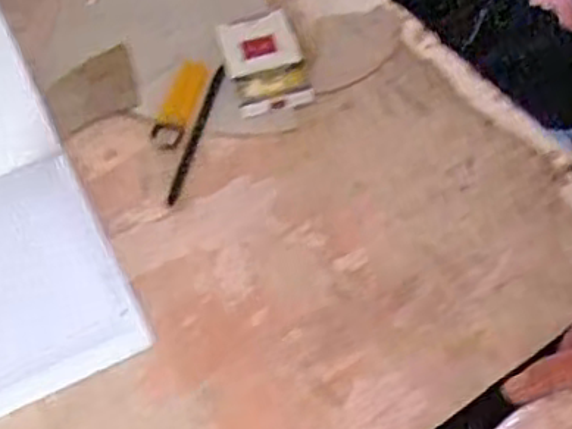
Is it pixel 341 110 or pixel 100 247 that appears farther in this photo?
pixel 341 110

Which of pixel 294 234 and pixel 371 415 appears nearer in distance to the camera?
pixel 371 415

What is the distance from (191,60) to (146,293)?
0.670ft

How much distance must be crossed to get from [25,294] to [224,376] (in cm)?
14.9

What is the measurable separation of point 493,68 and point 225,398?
1.394m

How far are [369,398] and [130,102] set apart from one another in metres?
0.307

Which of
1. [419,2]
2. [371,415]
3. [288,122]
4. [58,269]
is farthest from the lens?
[419,2]

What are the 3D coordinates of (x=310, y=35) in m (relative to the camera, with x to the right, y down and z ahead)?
(0.021, -0.148, 0.734)

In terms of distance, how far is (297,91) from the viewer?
697mm

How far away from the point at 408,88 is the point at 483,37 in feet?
3.925

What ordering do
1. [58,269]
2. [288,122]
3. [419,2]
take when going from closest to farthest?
1. [58,269]
2. [288,122]
3. [419,2]

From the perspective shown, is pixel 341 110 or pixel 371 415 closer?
pixel 371 415

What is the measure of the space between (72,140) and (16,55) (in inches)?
3.17

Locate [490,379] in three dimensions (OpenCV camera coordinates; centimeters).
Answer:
(12.8, 10.4, 55.5)

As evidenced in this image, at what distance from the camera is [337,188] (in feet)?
2.155

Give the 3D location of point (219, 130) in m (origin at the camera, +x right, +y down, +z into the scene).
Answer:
(-0.051, -0.066, 0.687)

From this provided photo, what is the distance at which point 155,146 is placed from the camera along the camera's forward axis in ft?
2.242

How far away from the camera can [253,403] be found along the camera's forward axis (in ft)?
1.849

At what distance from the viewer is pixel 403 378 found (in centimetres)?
56.6

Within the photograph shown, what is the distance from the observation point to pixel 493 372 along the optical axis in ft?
1.833

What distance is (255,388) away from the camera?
570mm

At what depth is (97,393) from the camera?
577 millimetres

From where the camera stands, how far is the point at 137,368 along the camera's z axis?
584 millimetres
